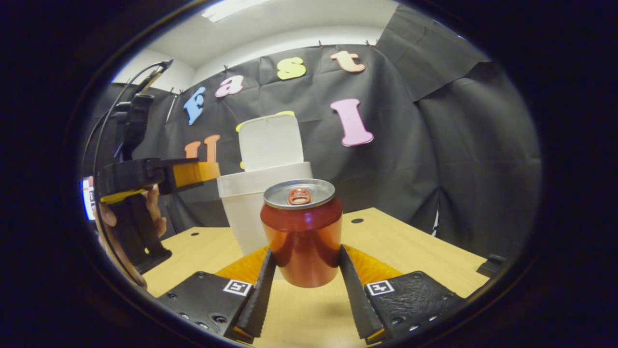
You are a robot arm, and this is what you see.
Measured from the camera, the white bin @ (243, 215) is 266 millimeters away.
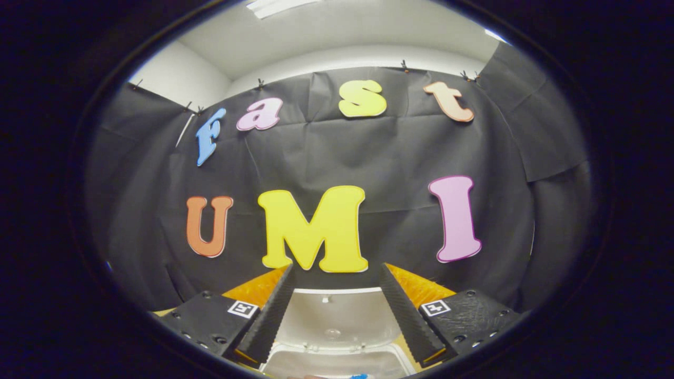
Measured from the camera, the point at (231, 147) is 590 millimeters away.
